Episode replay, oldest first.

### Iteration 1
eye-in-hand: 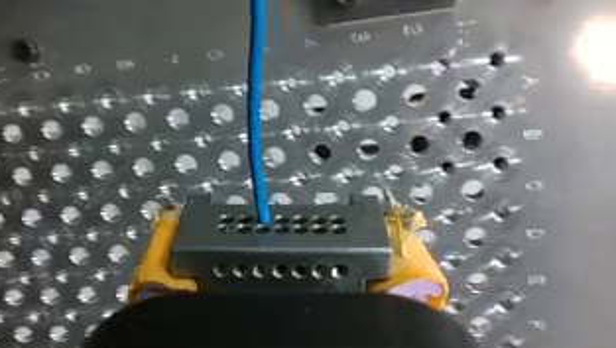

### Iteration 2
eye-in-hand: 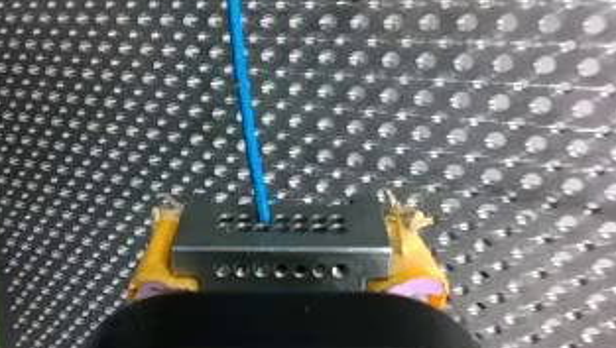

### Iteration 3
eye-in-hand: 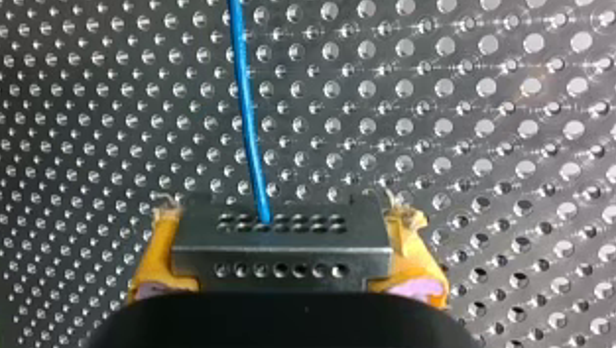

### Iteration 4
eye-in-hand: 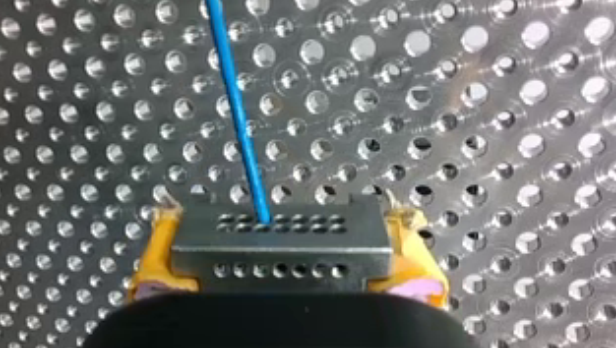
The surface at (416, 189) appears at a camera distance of 245 mm.
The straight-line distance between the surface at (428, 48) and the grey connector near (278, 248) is 133 mm.
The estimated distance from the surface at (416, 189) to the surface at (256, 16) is 95 mm.
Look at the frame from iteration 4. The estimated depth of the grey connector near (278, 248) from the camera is 115 mm.
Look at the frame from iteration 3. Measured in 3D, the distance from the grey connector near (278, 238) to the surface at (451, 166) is 213 mm.
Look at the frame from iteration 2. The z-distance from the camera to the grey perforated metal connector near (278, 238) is 119 mm.
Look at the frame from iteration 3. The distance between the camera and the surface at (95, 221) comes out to 423 mm.
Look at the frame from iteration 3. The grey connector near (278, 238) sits 118 mm from the camera.
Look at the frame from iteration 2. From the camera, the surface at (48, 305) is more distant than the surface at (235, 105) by 144 mm.
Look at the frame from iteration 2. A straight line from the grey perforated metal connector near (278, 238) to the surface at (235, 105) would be 286 mm long.
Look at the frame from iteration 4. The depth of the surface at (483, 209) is 238 mm.
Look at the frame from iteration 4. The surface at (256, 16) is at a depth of 235 mm.
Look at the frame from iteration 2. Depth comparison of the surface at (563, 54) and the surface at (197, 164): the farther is the surface at (197, 164).
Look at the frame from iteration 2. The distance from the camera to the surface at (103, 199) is 474 mm.
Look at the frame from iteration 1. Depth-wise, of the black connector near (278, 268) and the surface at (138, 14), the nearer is the black connector near (278, 268).
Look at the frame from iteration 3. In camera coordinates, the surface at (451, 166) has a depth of 314 mm.
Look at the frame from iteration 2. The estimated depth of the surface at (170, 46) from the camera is 410 mm.
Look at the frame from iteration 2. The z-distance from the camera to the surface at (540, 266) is 330 mm.
